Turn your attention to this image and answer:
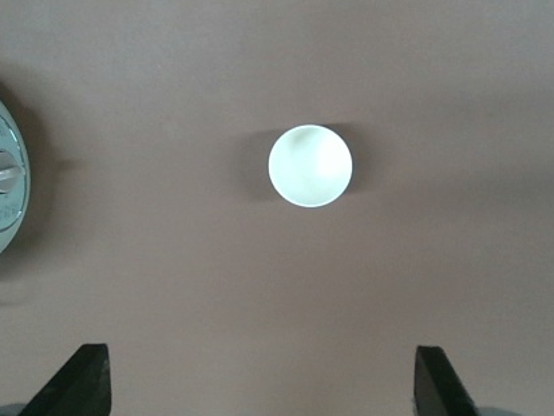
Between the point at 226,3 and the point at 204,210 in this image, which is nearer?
the point at 226,3

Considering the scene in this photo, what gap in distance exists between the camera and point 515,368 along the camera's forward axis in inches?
23.99

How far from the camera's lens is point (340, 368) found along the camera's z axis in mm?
624

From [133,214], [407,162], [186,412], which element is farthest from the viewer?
[186,412]

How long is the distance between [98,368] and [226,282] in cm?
45.8

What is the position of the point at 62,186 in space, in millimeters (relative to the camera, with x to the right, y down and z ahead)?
(-240, -25, 588)

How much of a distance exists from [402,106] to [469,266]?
7.76 inches

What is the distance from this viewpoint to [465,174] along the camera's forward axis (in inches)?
21.78

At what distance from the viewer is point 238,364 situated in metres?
0.631

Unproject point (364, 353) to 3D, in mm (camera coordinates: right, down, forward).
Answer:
(104, 171, 617)

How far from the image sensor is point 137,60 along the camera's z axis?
546 mm

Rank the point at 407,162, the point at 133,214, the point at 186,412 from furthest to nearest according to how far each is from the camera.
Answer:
the point at 186,412, the point at 133,214, the point at 407,162

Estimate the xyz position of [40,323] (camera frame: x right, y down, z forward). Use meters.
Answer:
(-0.281, 0.137, 0.634)

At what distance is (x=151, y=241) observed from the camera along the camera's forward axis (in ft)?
1.961

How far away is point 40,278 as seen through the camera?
619 mm

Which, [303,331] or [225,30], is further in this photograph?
[303,331]

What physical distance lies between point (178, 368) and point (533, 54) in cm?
53.3

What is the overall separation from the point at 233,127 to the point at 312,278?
0.632 ft

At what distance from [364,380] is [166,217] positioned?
11.92 inches

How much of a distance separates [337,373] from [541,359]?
0.783 feet

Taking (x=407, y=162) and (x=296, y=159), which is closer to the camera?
(x=296, y=159)

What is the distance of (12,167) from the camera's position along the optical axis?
0.506m

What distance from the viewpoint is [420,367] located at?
0.476ft
